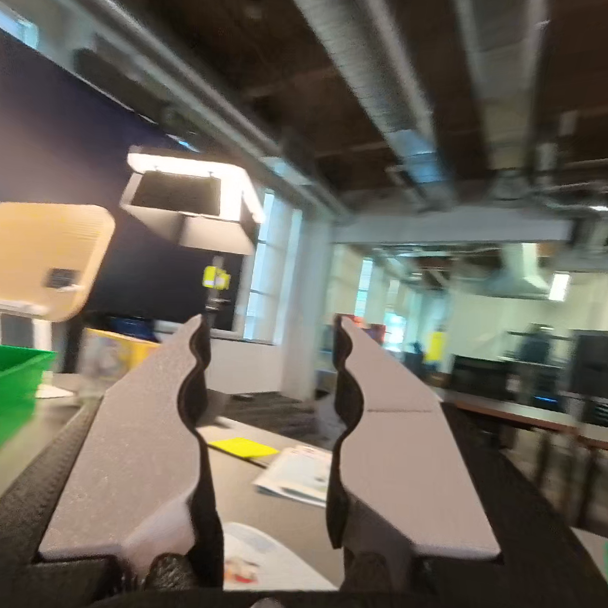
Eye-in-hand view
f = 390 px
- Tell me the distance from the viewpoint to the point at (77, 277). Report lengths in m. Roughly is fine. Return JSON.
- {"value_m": 0.7}
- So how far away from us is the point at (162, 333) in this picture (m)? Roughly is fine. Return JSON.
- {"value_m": 3.8}
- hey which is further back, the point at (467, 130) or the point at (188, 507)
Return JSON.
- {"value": "point at (467, 130)"}
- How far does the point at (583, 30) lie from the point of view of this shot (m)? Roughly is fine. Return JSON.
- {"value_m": 3.3}
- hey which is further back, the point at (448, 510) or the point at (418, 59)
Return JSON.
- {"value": "point at (418, 59)"}
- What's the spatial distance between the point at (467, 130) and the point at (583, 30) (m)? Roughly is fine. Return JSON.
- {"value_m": 1.1}
